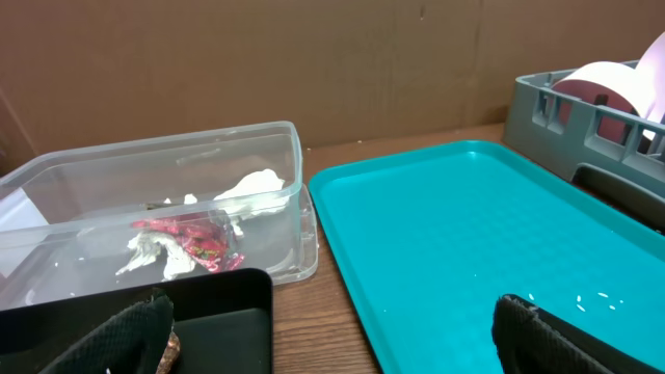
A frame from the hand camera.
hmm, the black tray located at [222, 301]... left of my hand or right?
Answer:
Left, judging by the image.
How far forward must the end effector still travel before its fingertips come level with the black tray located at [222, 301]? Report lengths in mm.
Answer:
Approx. 151 millimetres.
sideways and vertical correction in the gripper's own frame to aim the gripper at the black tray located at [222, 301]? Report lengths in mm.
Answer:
Move 97 millimetres left and 149 millimetres down.
